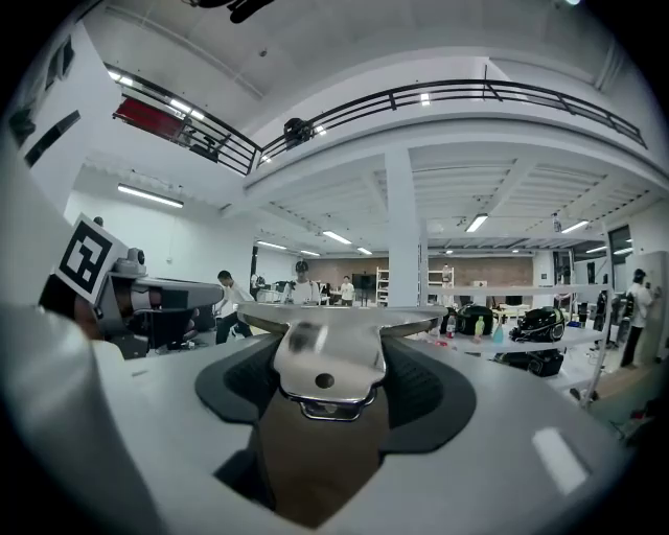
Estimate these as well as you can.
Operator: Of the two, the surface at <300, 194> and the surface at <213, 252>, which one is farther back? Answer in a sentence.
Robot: Comparing how far the surface at <300, 194> and the surface at <213, 252> are from the camera, the farther is the surface at <213, 252>.
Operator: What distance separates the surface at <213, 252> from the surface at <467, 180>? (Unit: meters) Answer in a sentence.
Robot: The surface at <467, 180> lies at a distance from the surface at <213, 252> of about 4.47 metres.
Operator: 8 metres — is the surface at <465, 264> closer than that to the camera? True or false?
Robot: true
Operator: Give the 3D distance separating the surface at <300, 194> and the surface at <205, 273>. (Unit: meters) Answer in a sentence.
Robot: Measured in 3D, the distance from the surface at <300, 194> to the surface at <205, 273> is 2.44 metres.
